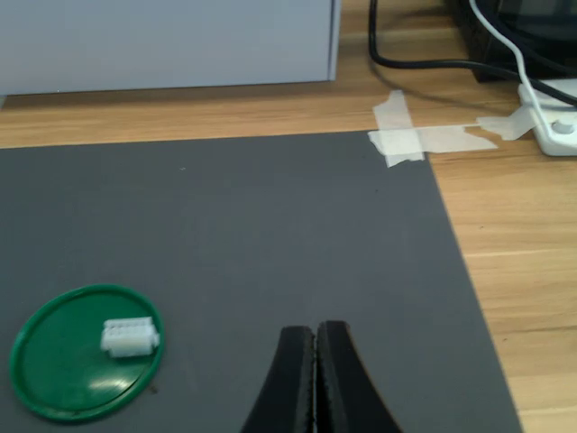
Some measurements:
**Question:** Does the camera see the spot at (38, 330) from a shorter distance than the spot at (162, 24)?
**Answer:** Yes

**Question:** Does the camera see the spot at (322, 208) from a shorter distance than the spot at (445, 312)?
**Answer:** No

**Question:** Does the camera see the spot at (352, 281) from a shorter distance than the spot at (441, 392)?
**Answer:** No

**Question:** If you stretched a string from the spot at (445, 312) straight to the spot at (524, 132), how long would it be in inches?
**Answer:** Approximately 7.8 in

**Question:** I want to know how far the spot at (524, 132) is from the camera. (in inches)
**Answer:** Approximately 18.3 in

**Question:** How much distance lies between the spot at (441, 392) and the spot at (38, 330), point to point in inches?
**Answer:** Approximately 9.7 in

